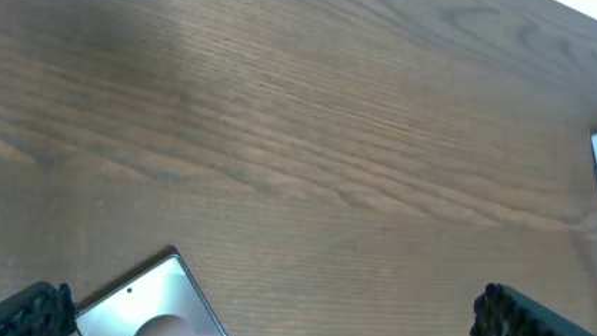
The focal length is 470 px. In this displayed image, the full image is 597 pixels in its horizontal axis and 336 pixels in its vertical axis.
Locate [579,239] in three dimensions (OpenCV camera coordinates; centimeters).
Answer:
(33.0, 8.4, 56.5)

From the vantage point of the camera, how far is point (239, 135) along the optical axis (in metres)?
0.376

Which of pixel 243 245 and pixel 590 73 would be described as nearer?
pixel 243 245

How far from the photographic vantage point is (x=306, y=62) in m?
0.428

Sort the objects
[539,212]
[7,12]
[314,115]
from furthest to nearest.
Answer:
[539,212]
[314,115]
[7,12]

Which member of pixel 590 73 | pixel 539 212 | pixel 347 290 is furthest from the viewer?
pixel 590 73

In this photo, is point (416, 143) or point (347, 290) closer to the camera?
point (347, 290)

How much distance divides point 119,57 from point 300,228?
0.195m

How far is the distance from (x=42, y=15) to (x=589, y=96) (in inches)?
27.03

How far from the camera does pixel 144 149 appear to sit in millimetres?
334

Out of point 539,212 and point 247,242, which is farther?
point 539,212

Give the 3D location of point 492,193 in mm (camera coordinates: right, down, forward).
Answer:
(207, 27, 510)

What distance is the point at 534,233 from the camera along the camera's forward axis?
52.7 centimetres

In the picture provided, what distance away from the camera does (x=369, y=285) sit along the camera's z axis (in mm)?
403

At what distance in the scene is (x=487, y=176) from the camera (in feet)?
1.684

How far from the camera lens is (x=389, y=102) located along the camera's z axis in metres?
0.468

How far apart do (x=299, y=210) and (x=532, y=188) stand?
31.2 cm

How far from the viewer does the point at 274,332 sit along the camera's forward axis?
350 mm

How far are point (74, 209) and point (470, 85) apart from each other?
43.9 cm

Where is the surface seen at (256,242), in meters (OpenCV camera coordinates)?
(-0.033, 0.057, 0.361)

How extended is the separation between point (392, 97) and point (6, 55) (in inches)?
13.36

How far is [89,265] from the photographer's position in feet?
0.977

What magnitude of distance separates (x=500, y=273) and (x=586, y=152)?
0.257m
